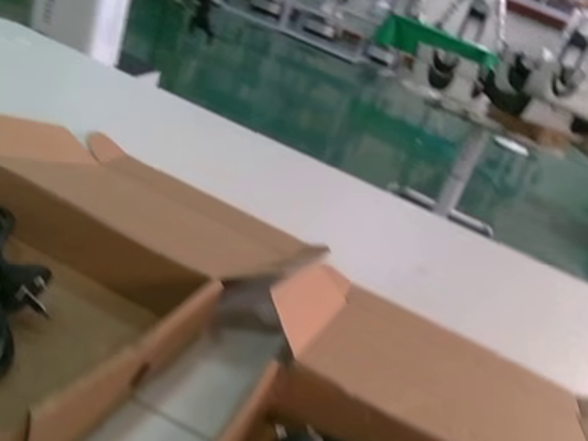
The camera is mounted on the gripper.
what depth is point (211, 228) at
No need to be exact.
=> I'd estimate 23 inches.
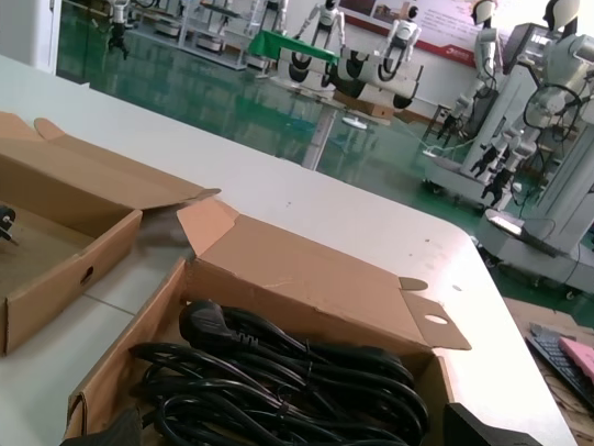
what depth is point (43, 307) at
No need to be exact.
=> I'd estimate 12 inches.
